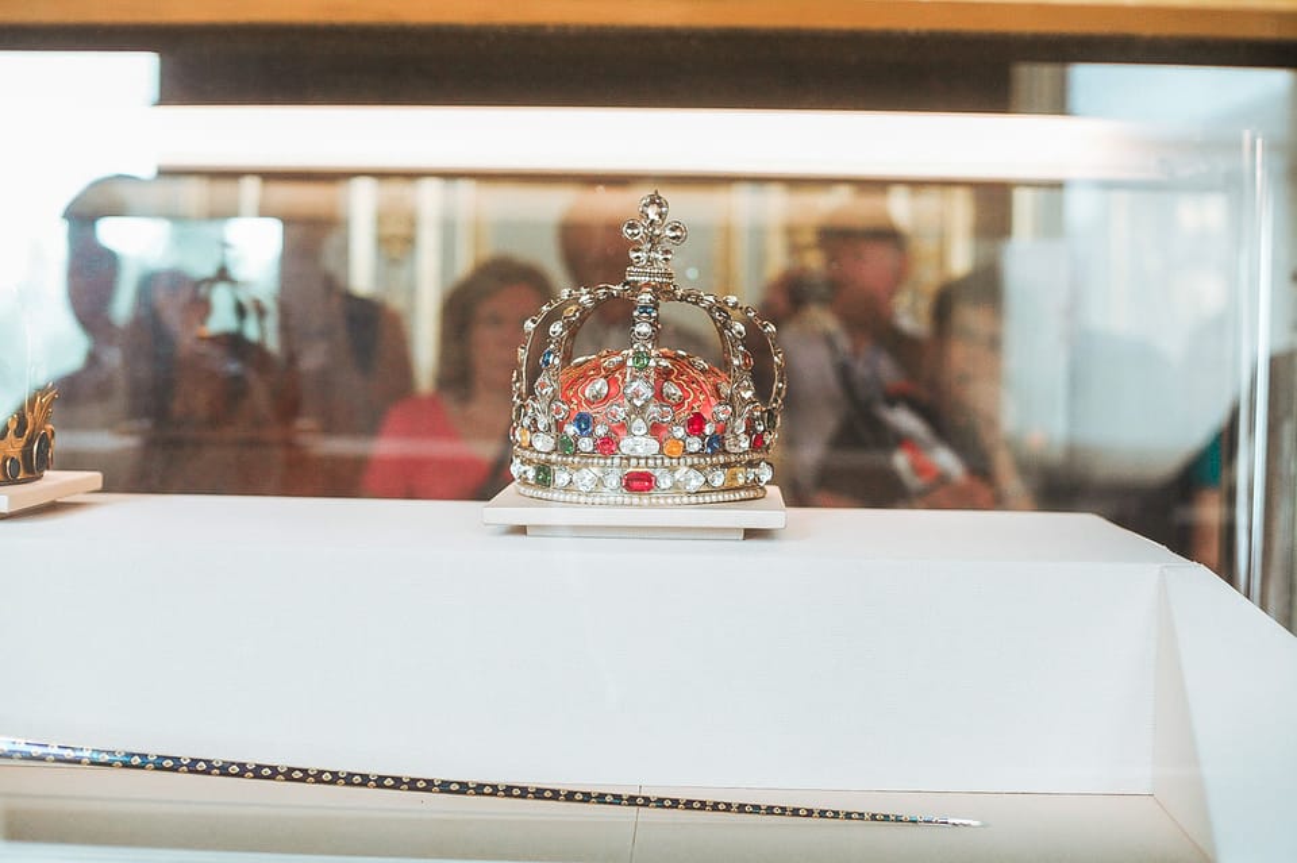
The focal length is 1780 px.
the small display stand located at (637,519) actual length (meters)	0.2
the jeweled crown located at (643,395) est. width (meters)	0.2
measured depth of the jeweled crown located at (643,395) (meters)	1.3
